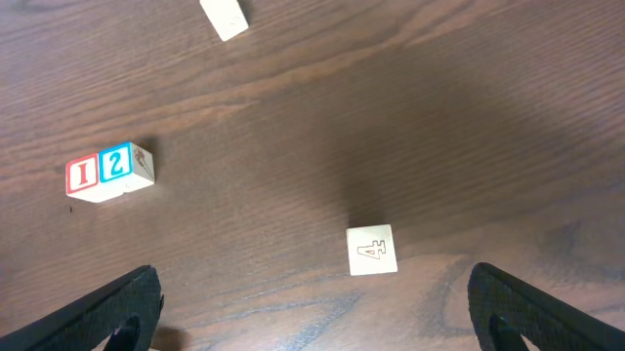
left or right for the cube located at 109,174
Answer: Easy: left.
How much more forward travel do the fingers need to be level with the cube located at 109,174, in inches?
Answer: Around 6.2 inches forward.
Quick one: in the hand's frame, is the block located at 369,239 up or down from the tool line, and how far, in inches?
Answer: It's 2.1 inches down.
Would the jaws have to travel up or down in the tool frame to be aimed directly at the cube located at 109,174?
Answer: Move the gripper down.
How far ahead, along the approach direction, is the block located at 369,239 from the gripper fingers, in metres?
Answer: The block located at 369,239: 0.098 metres.
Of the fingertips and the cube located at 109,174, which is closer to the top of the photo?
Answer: The cube located at 109,174 is closer to the top edge than the fingertips.
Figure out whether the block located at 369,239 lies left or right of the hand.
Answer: That's right.
